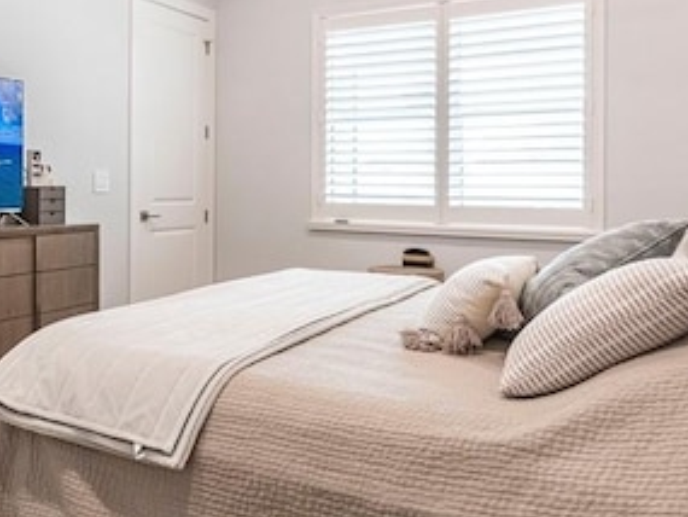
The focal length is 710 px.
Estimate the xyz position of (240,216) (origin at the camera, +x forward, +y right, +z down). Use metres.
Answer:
(5.10, -0.77, -0.31)

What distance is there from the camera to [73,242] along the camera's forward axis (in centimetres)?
339

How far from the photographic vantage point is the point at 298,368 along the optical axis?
61.8 inches

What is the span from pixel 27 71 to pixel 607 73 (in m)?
3.19

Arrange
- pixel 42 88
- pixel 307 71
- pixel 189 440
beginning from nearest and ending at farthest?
pixel 189 440, pixel 42 88, pixel 307 71

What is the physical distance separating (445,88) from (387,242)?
1.03 meters

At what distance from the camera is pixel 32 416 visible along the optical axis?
1.55 meters

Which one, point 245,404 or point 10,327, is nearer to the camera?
point 245,404

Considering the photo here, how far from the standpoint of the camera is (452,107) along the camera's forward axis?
14.7 feet

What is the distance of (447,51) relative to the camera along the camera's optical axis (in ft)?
14.6

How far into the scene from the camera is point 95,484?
1500mm

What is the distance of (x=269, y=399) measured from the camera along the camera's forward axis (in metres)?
1.42

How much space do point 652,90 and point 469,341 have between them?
9.35 feet

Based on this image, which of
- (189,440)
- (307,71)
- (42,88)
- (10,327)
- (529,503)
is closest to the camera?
(529,503)

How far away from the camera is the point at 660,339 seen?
55.9 inches

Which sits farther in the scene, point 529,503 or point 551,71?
point 551,71

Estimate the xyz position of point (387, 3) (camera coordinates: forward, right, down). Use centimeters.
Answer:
(455, 26, -164)

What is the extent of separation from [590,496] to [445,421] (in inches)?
10.0

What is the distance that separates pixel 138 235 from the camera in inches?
176

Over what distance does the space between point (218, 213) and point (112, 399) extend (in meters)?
3.76

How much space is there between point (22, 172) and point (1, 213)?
240 millimetres

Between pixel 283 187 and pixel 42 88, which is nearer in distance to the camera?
pixel 42 88

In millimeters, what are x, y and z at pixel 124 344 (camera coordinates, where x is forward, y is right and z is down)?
(1631, -523, 201)
